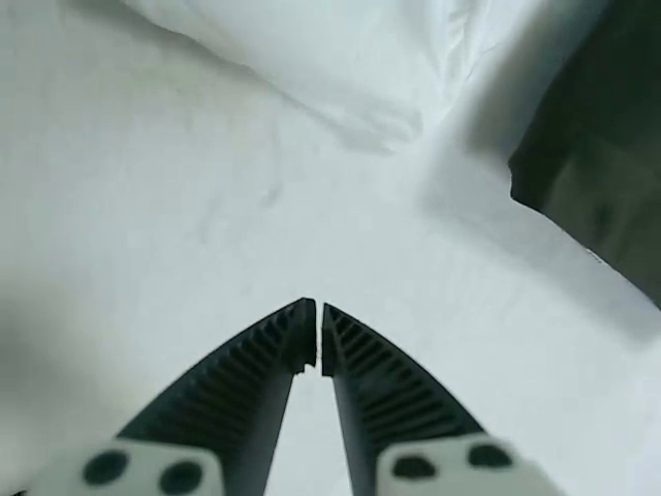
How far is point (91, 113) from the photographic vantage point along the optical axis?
201 millimetres

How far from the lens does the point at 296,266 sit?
0.22 meters

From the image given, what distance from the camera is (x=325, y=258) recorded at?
225 millimetres

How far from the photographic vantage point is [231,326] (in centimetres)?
22.3

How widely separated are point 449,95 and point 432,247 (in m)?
0.07

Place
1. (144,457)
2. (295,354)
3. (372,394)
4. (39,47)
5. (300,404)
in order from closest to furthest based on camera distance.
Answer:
1. (144,457)
2. (372,394)
3. (295,354)
4. (39,47)
5. (300,404)

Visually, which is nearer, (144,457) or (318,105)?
(144,457)

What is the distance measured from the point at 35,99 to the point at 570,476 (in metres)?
0.33

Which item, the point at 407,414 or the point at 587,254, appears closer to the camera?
the point at 407,414

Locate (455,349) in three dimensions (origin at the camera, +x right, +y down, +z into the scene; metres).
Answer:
(0.060, 0.053, 0.243)

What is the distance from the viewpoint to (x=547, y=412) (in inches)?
10.13

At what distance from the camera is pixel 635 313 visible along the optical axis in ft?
0.84

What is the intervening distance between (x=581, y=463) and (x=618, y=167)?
17.5 centimetres

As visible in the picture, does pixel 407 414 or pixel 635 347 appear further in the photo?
pixel 635 347

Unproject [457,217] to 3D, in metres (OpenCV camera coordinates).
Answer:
(0.058, -0.015, 0.233)

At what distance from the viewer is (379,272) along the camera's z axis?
0.756 feet

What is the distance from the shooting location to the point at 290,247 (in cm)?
22.2

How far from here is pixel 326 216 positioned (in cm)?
22.3

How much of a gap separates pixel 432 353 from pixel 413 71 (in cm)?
14.0

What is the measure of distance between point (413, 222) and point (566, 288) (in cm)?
9.2

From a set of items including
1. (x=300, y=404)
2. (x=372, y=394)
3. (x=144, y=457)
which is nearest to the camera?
(x=144, y=457)

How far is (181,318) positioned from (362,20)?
0.527 ft

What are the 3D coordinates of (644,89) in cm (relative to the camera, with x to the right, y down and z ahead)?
(12.3, -6.4, 18.8)
